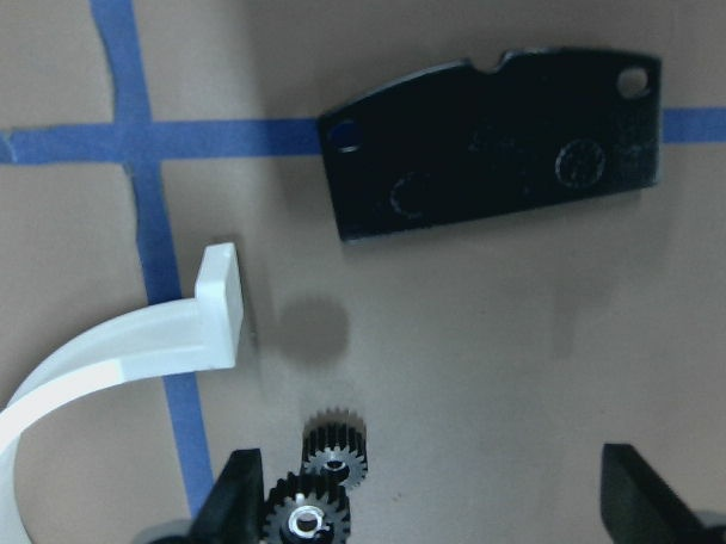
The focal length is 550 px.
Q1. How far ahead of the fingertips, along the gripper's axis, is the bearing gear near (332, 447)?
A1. 16 mm

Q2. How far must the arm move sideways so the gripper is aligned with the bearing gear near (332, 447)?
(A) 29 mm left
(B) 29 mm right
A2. (A)

